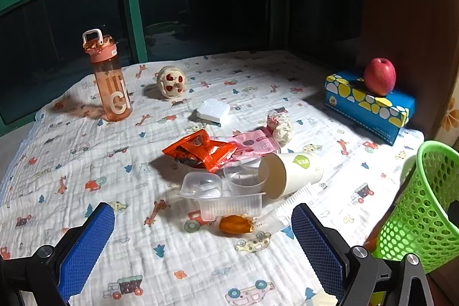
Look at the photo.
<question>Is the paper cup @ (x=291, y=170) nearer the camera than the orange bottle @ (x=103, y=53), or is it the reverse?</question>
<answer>the paper cup</answer>
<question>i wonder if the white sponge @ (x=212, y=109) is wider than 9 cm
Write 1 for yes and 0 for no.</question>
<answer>0</answer>
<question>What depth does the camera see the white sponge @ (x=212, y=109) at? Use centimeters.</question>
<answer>48.1 cm</answer>
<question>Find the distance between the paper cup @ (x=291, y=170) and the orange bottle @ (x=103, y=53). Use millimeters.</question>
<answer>433 mm</answer>
